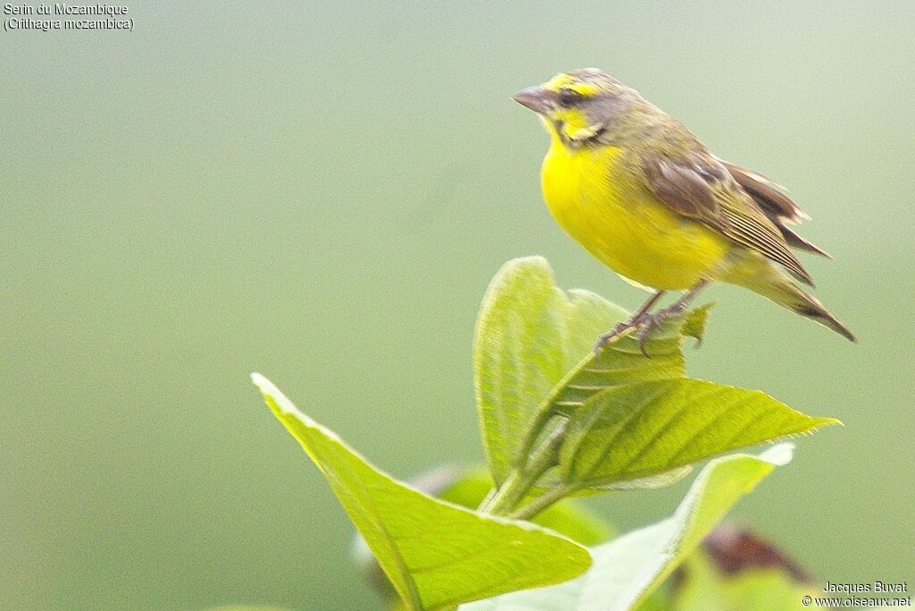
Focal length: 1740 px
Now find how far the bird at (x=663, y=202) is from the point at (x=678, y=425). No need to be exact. 15 cm
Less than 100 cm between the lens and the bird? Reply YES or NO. YES
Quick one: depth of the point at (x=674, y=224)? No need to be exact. 45 cm
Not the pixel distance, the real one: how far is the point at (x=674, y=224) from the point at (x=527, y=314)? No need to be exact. 13 cm
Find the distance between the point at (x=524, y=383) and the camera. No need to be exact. 33 cm
